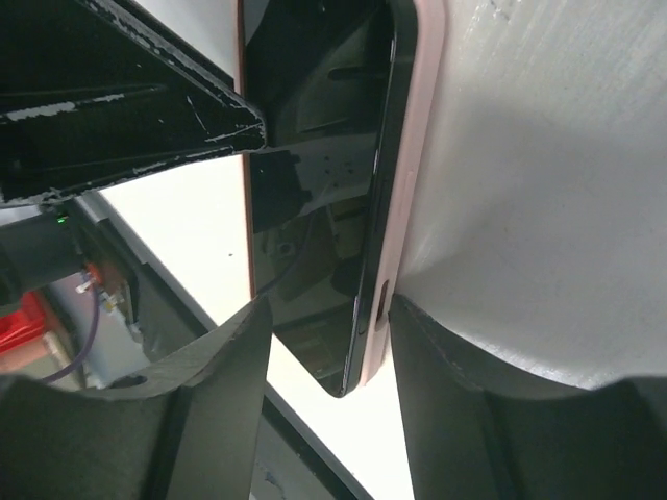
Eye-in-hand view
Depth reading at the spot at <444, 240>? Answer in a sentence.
The camera is separated from the spot at <444, 240> by 5.0 in.
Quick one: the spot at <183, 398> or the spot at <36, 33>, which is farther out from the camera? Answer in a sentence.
Out of the spot at <36, 33> and the spot at <183, 398>, the one further from the camera is the spot at <36, 33>.
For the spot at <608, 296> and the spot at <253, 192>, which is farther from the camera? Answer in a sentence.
In terms of distance to the camera, between the spot at <608, 296> and the spot at <253, 192> the larger belongs to the spot at <253, 192>.
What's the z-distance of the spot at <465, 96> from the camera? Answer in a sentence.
The picture puts the spot at <465, 96> at a depth of 4.2 in.
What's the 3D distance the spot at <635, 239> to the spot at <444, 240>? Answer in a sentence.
The vector from the spot at <635, 239> to the spot at <444, 240> has a length of 1.9 in.
